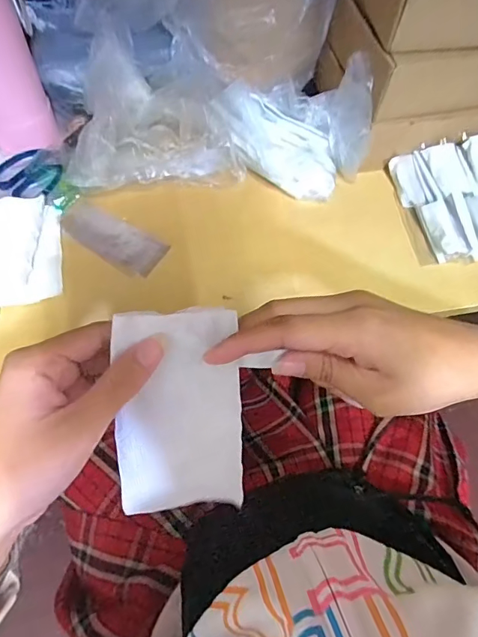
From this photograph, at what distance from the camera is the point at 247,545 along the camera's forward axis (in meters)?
0.39

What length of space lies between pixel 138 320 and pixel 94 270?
28.7 centimetres

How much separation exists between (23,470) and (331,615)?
0.16 m

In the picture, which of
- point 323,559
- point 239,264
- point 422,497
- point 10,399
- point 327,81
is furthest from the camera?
point 327,81

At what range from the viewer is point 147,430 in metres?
0.24

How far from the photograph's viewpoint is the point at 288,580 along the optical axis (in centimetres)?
23.0

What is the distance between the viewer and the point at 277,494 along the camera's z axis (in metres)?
0.41

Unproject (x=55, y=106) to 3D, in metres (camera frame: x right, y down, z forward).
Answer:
(-0.245, -0.283, 0.585)

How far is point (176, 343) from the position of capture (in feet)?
0.78

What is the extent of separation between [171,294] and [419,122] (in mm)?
371

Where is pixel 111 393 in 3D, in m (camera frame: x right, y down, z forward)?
(-0.063, 0.037, 0.216)

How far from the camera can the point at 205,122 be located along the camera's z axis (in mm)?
498

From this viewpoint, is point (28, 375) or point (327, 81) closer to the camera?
point (28, 375)

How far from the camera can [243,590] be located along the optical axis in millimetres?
247

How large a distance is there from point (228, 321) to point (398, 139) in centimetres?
43.3

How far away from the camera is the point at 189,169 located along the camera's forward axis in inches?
21.45

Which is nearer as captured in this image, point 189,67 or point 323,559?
point 323,559

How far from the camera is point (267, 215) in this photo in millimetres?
545

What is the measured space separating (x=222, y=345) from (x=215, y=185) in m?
0.37

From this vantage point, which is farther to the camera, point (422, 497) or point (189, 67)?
point (189, 67)

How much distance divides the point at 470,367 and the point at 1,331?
0.42m

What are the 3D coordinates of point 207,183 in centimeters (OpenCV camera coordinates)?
(-4.0, -17.0, 55.3)

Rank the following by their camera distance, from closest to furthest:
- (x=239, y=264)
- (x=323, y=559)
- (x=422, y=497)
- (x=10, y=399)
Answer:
(x=10, y=399) → (x=323, y=559) → (x=422, y=497) → (x=239, y=264)
